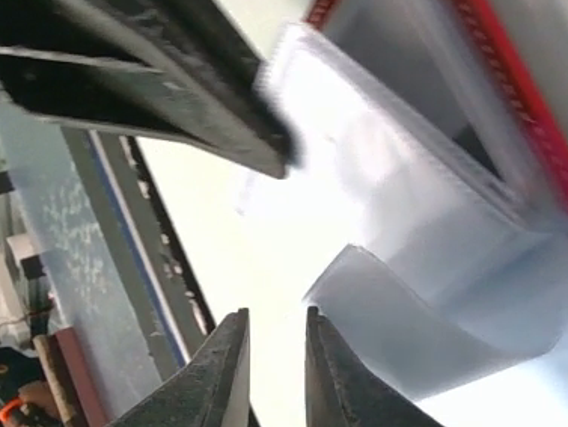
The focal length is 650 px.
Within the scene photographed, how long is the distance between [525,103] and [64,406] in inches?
26.67

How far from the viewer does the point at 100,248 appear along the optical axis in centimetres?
47.8

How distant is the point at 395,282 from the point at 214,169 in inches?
5.83

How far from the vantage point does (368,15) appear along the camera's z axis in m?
0.144

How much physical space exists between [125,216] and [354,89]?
29.7 cm

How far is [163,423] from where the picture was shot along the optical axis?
0.082 metres

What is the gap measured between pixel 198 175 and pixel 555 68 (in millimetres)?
188

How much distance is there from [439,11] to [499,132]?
0.087 ft

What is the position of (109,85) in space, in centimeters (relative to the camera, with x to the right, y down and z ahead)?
(-4.4, -3.2, 16.4)

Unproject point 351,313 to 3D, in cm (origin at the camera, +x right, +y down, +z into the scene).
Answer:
(1.4, 2.1, 13.8)

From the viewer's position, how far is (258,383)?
29.2 centimetres

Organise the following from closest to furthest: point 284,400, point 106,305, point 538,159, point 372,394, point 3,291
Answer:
point 372,394
point 538,159
point 284,400
point 106,305
point 3,291

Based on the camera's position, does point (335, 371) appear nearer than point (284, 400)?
Yes

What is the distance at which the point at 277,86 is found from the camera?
142 mm

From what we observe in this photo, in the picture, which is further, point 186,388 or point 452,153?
point 452,153

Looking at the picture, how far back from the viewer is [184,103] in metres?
0.147

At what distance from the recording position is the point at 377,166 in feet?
0.438

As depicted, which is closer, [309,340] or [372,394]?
[372,394]

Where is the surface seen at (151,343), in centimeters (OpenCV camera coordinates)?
(-8.7, 8.5, 42.3)

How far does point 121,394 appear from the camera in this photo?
0.590 metres

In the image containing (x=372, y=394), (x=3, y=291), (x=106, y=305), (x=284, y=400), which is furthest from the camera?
(x=3, y=291)

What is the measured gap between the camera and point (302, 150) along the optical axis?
0.480 ft
